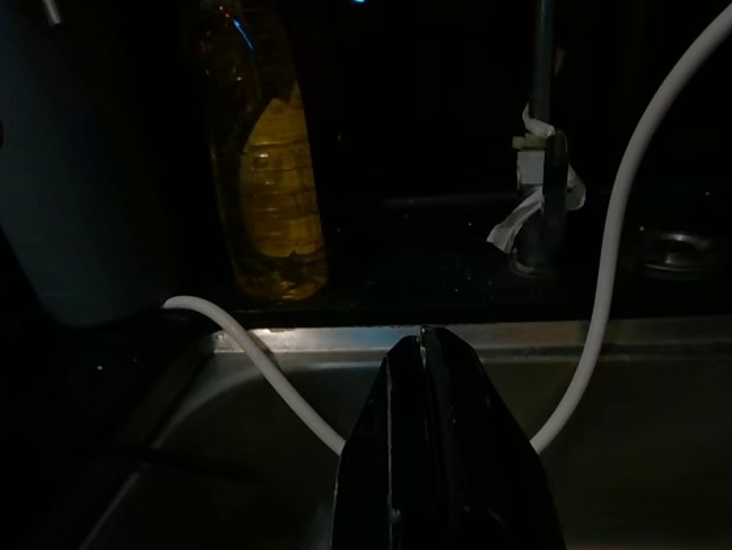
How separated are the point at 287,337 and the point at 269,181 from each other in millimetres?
121

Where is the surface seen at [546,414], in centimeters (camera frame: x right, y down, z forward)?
(13.3, 10.2, 38.5)

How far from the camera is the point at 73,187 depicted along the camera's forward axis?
36.8 centimetres

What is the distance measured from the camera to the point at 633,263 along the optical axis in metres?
0.396

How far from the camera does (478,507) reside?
6.4 cm

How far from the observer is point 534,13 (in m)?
0.370

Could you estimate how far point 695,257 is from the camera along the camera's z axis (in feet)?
1.277

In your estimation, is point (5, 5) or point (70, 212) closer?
point (5, 5)

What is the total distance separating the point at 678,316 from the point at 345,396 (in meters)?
0.247

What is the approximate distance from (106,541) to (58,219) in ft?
0.707

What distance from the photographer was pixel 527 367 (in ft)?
1.238

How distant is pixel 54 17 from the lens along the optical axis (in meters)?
0.325

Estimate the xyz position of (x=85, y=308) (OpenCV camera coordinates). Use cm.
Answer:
(-21.1, 2.5, 40.2)

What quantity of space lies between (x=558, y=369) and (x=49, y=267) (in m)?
0.376

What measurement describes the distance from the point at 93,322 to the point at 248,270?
12.2 centimetres

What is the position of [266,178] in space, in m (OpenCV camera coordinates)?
(-0.077, -0.075, 0.409)

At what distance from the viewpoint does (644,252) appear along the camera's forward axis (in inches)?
15.71

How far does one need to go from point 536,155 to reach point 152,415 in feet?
1.029

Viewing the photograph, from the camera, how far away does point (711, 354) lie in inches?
13.94

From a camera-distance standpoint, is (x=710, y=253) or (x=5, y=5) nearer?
(x=5, y=5)

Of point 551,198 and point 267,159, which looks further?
point 267,159
